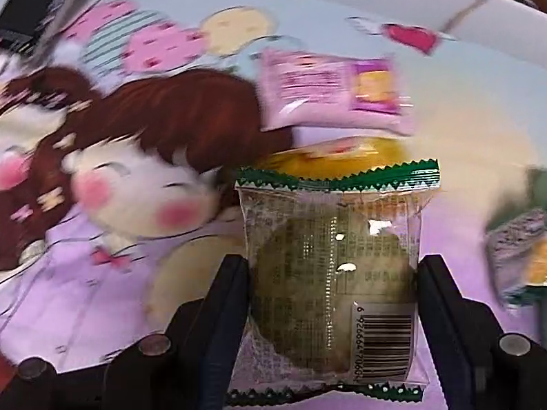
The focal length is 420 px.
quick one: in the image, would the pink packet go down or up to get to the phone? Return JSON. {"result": "up"}
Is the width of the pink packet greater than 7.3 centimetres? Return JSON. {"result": false}
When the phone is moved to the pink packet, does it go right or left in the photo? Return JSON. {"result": "right"}
